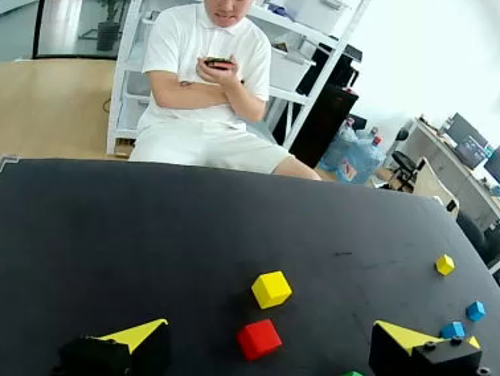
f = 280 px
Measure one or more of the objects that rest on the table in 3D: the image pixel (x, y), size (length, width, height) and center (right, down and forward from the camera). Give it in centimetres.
1. red cube: [259, 339]; [3.3, 3.3, 3.0]; [0.5, 15.4, 25.0] cm
2. yellow cube: [271, 289]; [3.5, 3.3, 3.0]; [2.1, 12.0, 30.2] cm

